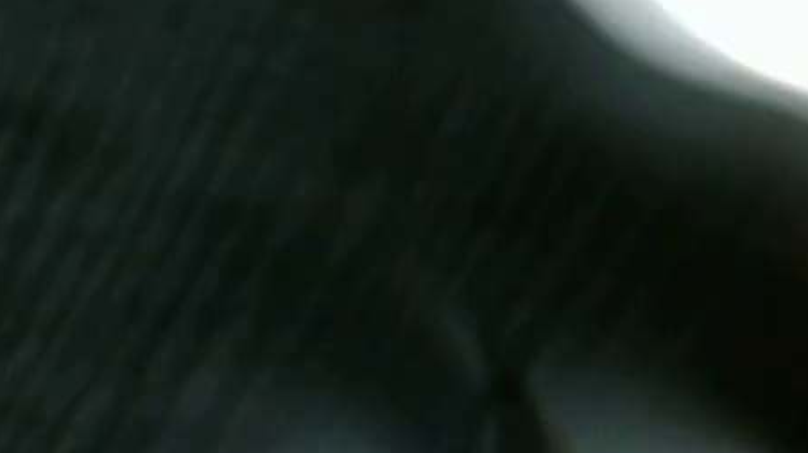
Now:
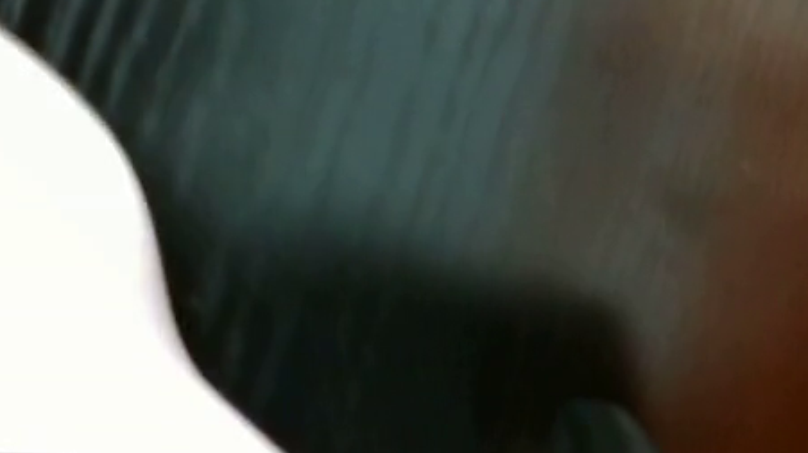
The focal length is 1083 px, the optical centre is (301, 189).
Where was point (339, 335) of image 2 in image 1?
out of view
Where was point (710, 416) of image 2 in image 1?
out of view
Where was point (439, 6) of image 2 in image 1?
out of view
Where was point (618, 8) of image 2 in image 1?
out of view
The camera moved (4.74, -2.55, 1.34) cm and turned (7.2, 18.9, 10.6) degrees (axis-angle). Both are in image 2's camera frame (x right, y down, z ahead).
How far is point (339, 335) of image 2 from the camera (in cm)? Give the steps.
Same point in image 1: out of view, so can't triangulate
Estimated depth ≈ 12.6 cm
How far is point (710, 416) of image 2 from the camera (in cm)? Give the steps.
Same point in image 1: out of view, so can't triangulate
Estimated depth ≈ 14.8 cm
